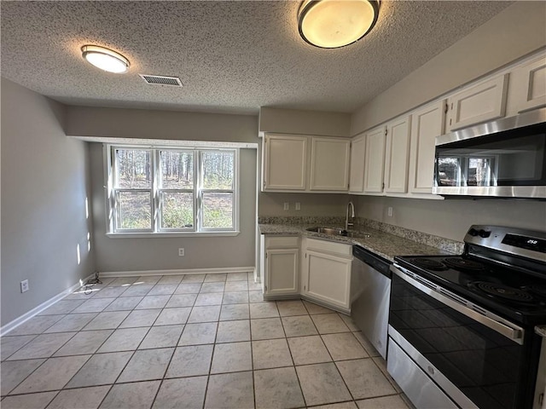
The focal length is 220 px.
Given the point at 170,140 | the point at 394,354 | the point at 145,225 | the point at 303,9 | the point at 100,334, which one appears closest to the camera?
the point at 303,9

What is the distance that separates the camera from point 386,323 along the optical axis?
1764 millimetres

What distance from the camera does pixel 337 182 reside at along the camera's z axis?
308cm

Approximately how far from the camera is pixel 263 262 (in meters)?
2.87

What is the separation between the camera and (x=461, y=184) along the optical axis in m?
1.43

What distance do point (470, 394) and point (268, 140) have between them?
9.05 ft

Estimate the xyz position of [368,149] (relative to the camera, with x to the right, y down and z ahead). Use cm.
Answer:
(116, -66, 266)

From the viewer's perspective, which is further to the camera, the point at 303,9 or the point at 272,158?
the point at 272,158

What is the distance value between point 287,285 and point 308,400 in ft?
4.42

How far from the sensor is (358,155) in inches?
113

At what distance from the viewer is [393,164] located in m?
2.22

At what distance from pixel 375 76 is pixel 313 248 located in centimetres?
189

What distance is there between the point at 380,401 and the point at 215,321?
63.9 inches

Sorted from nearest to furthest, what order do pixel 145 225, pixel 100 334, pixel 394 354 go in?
pixel 394 354
pixel 100 334
pixel 145 225

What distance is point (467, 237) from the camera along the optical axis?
169 cm

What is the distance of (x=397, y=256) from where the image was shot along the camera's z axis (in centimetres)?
167

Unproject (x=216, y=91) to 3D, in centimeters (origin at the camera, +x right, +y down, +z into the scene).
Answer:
(-63, -125, 243)

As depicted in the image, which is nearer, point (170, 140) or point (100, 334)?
point (100, 334)

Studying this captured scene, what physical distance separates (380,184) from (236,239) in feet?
7.98

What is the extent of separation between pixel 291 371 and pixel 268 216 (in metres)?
1.94

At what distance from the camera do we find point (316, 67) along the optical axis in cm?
190

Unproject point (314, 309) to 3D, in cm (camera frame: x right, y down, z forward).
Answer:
(50, 126, 264)

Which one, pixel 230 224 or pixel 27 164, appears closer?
pixel 27 164
